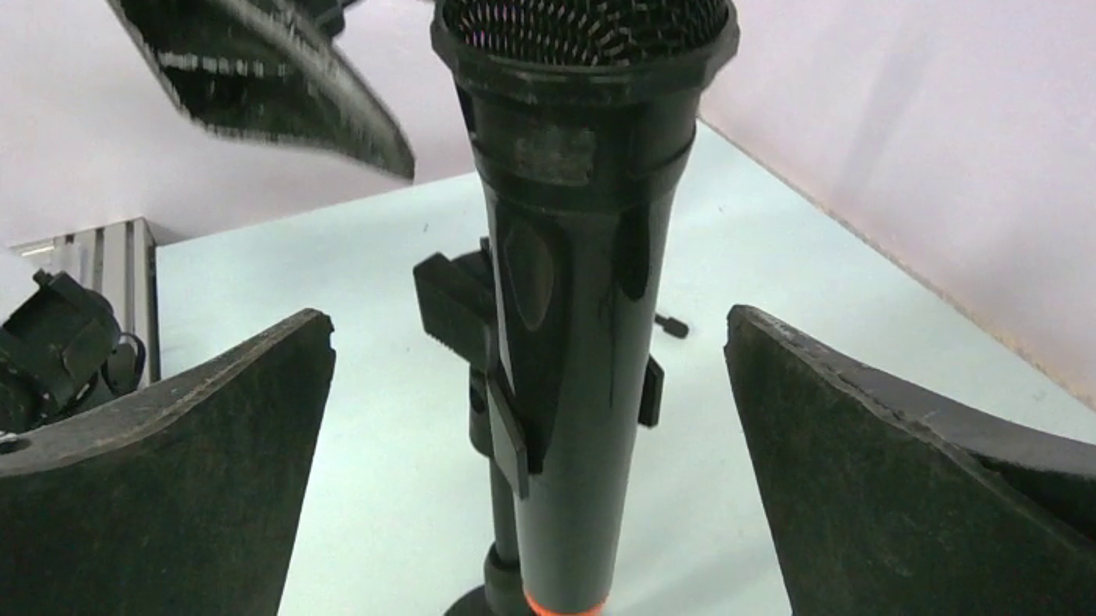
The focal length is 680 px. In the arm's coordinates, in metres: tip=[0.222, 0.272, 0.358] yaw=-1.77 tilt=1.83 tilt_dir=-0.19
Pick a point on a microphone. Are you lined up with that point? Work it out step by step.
Microphone: pixel (582, 21)
Spot straight below the gripper: (527, 395)
Gap right in the image ≈ 0.007 m
Gap up in the image ≈ -0.018 m (measured in the arm's xy plane; from this camera angle, the point appears above the landing spot)
Image right, in the arm's axes = (cos(yaw), sin(yaw)) = (cos(-1.77), sin(-1.77)) = (-0.198, -0.980)
Image up, in the arm's axes = (-sin(yaw), cos(yaw)) = (0.980, -0.198)
Move = gap right * image right + gap up * image up = 0.007 * (-0.198, -0.980) + (-0.018) * (0.980, -0.198) = (-0.019, -0.003) m
Target = tip + move = (0.222, 0.272) + (-0.019, -0.003) = (0.203, 0.269) m
Length of the move = sqrt((-0.019)^2 + (-0.003)^2) = 0.019 m
Lined up (within 0.02 m)? 0.019 < 0.02, so yes
